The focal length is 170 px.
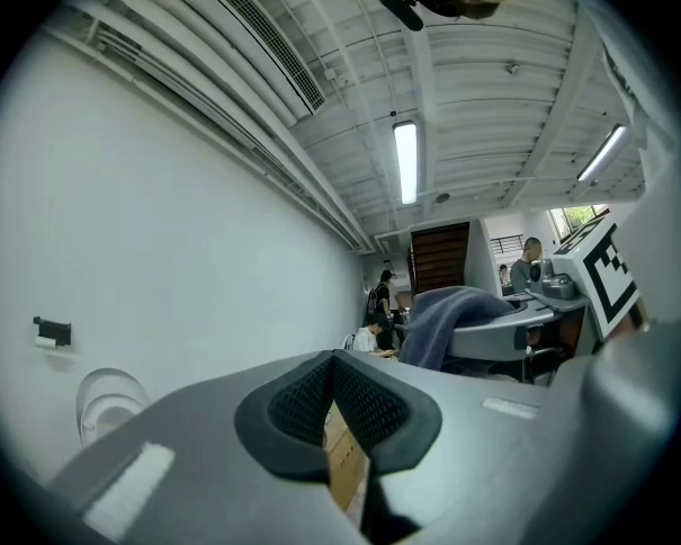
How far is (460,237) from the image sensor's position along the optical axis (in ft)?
10.299

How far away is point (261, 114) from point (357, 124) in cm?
87.0

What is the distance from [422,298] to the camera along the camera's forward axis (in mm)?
144

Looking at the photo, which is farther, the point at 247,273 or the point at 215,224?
the point at 247,273

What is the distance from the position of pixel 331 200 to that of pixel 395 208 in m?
1.148

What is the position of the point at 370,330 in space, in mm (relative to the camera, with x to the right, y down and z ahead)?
(358, 682, 1937)

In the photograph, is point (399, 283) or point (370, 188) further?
point (399, 283)

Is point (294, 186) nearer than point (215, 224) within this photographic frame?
No

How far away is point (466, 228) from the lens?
2995 millimetres

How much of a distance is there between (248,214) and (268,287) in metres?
0.637

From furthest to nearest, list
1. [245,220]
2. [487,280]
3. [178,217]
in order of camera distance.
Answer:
[487,280], [245,220], [178,217]

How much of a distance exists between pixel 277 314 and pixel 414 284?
3.700 m

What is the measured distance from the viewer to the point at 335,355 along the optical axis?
0.328ft

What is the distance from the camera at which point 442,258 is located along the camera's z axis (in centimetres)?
356.7

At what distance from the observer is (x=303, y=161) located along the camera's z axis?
1288mm

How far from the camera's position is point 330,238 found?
107.62 inches

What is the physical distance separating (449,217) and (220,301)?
134.14 inches

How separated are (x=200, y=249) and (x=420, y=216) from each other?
318.4 centimetres

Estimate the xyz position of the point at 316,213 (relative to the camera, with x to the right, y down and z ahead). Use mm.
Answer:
(-298, -751, 2072)

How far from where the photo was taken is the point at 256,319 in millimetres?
1210

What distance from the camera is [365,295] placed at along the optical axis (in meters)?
4.230

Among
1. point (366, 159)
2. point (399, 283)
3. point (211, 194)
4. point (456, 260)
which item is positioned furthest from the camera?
point (399, 283)

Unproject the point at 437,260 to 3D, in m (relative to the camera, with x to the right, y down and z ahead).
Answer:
(2.233, -0.262, 3.641)
